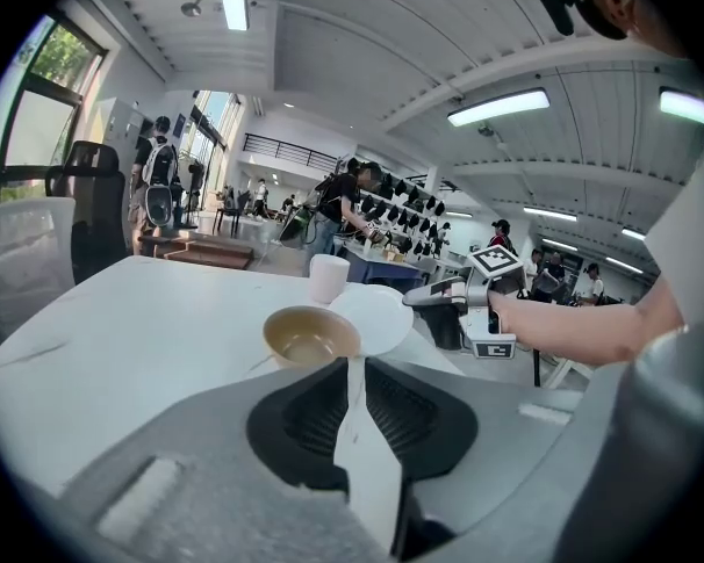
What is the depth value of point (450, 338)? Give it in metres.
about 0.25 metres
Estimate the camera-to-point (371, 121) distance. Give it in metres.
about 2.44 metres
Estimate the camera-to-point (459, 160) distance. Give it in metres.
about 2.87 metres
